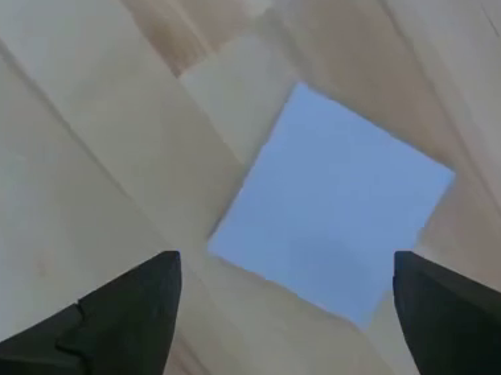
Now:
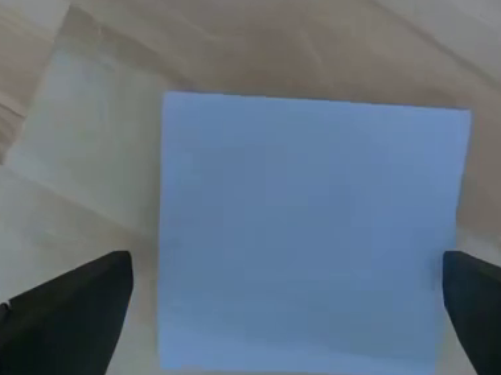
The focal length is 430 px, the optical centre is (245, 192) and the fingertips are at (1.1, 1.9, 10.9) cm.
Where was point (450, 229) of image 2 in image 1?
[412, 236]
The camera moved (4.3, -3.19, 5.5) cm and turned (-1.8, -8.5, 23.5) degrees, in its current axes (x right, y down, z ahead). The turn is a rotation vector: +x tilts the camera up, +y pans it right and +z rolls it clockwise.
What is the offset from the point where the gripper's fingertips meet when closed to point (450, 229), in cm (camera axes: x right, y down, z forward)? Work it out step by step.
Same point in image 1: (412, 236)
Lens distortion: small
Corrected for the turn = (412, 236) rotated by (1.8, 8.5, -23.5) degrees = (490, 137)
Shift in y = 137 - 229 = -92 px
Pixels from centre = 137 - 192 = -55 px
Depth = (focal length · move down - pixels from centre · move ahead) / shift = (430 · (-3.19) - (-55) · 5.5) / (-92) = (-1371.7 - (-302.5)) / (-92) = -1069.2 / (-92) = 11.6 cm
Right of the camera = (x - centre x) · depth / focal length = (450 - 245) · 11.6 / 430 = 5.5 cm
Down from the camera = (y - centre y) · depth / focal length = (229 - 192) · 11.6 / 430 = 1.0 cm
From the fingertips = (right, down, depth) - fingertips = (5.5, 1.0, 11.6) - (1.1, 1.9, 10.9) = (4.4, -0.9, 0.7) cm
Between the fingers? maybe
